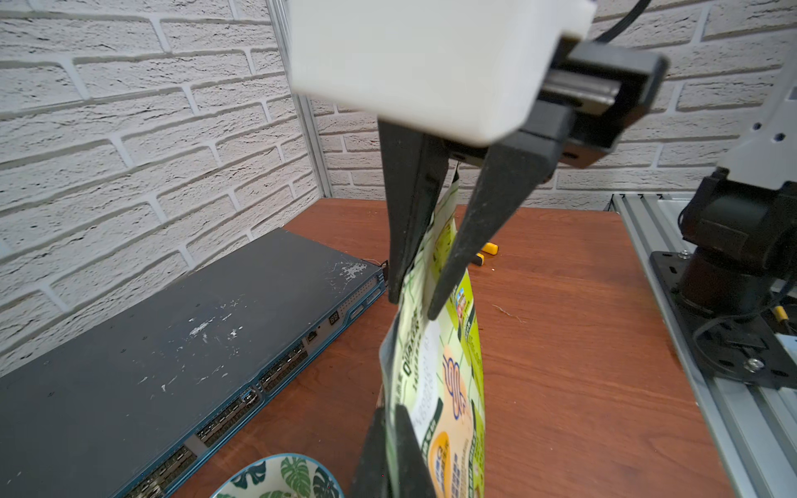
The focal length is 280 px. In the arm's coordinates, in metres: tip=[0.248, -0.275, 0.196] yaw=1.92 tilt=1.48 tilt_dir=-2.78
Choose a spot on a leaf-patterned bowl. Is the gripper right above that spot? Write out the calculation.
Leaf-patterned bowl: pixel (283, 476)
Going straight down, the gripper lands at: (393, 415)
Offset right in the picture ≈ -0.112 m
Offset up in the picture ≈ 0.047 m (measured parallel to the ground, though from here the point appears below the landing spot)
Picture right, in the arm's axes = (cos(yaw), sin(yaw)) = (cos(1.92), sin(1.92)) = (-0.342, 0.940)
Picture up, in the arm's axes = (-sin(yaw), cos(yaw)) = (-0.940, -0.342)
Move = offset right × picture right + offset up × picture up = -0.112 × (-0.342, 0.940) + 0.047 × (-0.940, -0.342) = (-0.006, -0.121) m
Target = tip + move = (0.248, -0.275) + (-0.006, -0.121) = (0.242, -0.396) m
Length of the move = √((-0.006)² + (-0.121)²) = 0.121 m
Lined up (within 0.02 m)? 0.121 ≥ 0.02, so no
